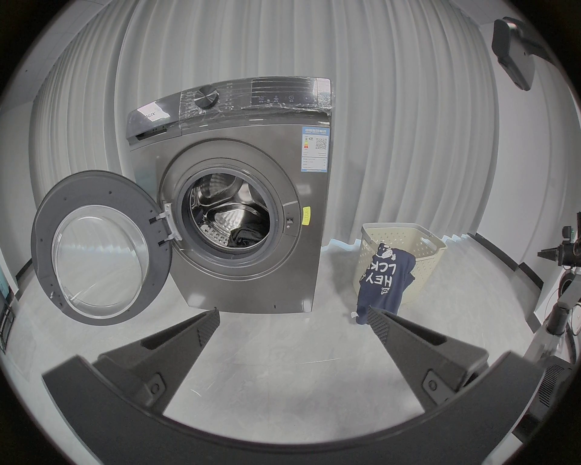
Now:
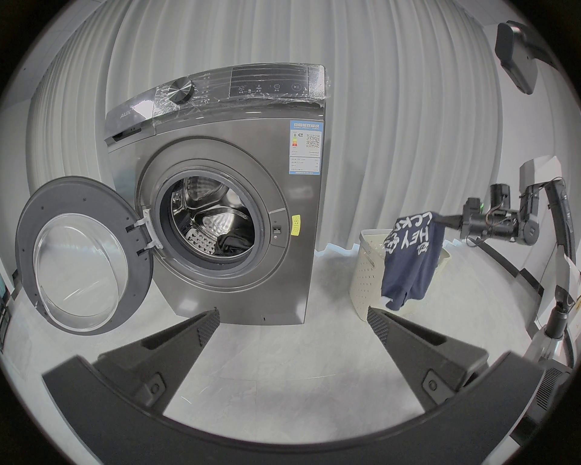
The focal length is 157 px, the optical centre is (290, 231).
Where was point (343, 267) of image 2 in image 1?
[346, 261]
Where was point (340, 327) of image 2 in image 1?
[345, 314]
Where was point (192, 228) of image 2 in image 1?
[205, 224]
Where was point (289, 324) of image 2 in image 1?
[297, 311]
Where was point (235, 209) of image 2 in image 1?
[246, 205]
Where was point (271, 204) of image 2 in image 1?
[285, 198]
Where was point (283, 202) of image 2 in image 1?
[295, 195]
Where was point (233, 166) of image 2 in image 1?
[253, 165]
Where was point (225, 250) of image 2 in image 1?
[239, 242]
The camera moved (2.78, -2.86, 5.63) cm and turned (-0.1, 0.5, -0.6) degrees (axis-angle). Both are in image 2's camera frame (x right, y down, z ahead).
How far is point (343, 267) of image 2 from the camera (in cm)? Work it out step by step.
Match in image 1: (346, 261)
Lens distortion: small
Without the rotation = (346, 261) rotated by (0.1, -0.5, 0.6) degrees = (344, 261)
Disparity in y = 261 - 267 = -6 px, too small to triangulate
Depth by eye: about 95.7 cm
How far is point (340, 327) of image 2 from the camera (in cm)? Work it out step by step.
Match in image 1: (345, 314)
Lens distortion: too large to triangulate
Depth by eye: about 60.1 cm
